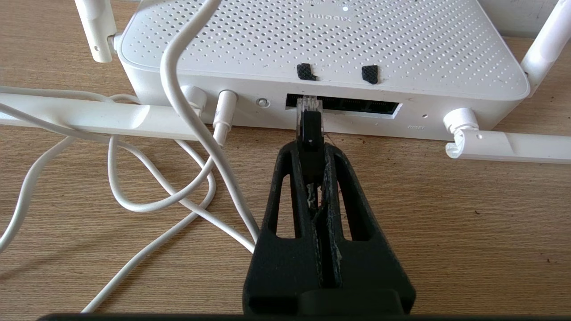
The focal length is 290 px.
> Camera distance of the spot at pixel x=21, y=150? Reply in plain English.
The estimated depth of the spot at pixel x=21, y=150 from the camera is 13.9 cm.
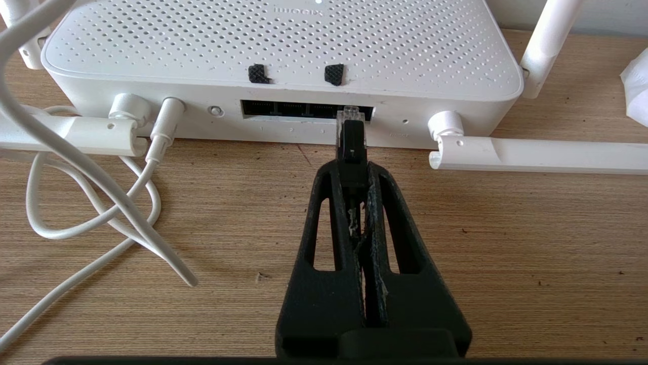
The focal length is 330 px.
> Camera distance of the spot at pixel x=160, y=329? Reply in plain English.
The estimated depth of the spot at pixel x=160, y=329 from the camera is 11.2 cm.
